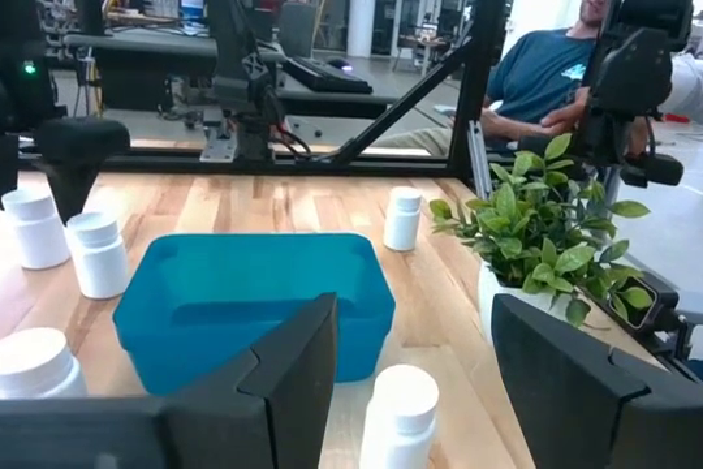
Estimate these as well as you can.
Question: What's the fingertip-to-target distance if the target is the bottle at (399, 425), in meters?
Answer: 0.138 meters

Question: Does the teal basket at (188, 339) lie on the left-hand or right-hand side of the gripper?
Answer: Left

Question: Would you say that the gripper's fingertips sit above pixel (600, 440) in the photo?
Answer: Yes

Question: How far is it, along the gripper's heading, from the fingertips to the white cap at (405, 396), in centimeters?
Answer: 8.9 centimeters

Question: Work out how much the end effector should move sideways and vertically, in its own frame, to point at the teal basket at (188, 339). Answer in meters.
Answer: 0.133 meters left and 0.097 meters down

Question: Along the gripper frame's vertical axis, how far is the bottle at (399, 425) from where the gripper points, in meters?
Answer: 0.113 meters down

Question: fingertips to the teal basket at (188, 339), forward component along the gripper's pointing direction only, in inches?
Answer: 5.3 inches

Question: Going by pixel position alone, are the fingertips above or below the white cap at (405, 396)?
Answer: Above

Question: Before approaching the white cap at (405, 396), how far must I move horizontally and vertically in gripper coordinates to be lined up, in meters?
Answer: 0.004 meters right and 0.103 meters down

